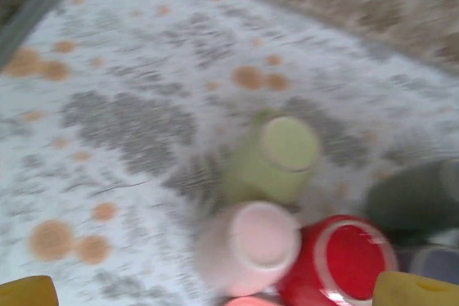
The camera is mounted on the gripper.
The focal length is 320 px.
The lateral move that lines the hand up with the pale green mug @ (276, 159) is 2.1 inches right.
Along the tool axis, the glossy red mug @ (337, 266) sits beyond the tool tip by 5.1 inches.
Straight-line range from the fingertips to the pale pink mug @ (249, 247): 5.6 inches.
Compared with the jaws, the glossy red mug @ (337, 266) is off to the right.
